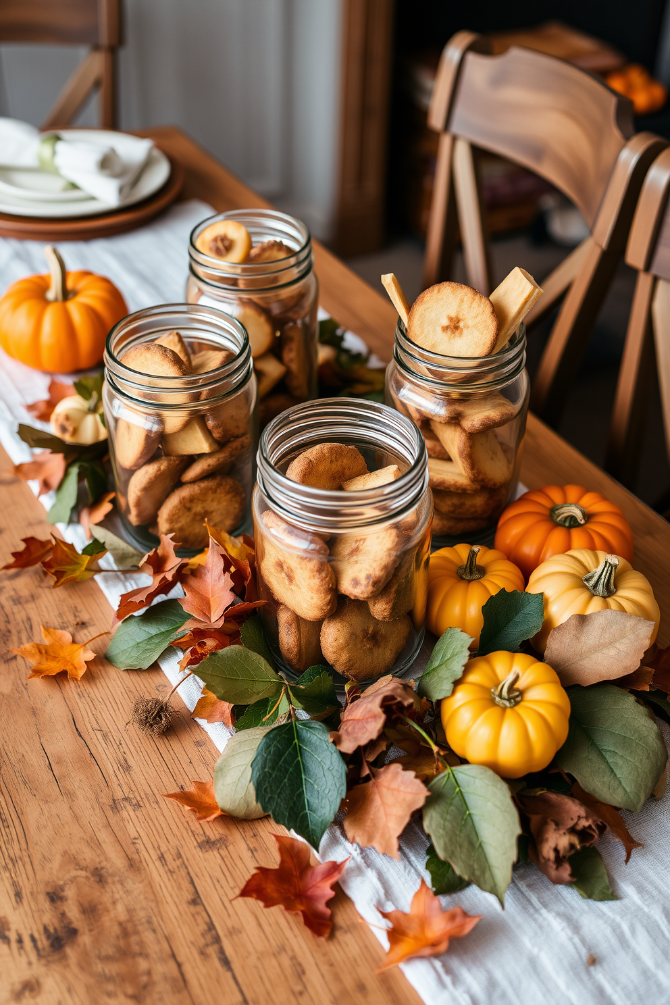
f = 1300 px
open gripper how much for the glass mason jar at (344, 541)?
I'd say 3.9 inches.
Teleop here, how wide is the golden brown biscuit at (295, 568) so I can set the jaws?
Approximately 1.6 inches.
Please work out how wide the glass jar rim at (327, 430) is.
I'd estimate 3.8 inches.
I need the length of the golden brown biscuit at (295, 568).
2.7 inches end to end.
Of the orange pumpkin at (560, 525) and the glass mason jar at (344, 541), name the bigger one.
The glass mason jar is bigger in reality.
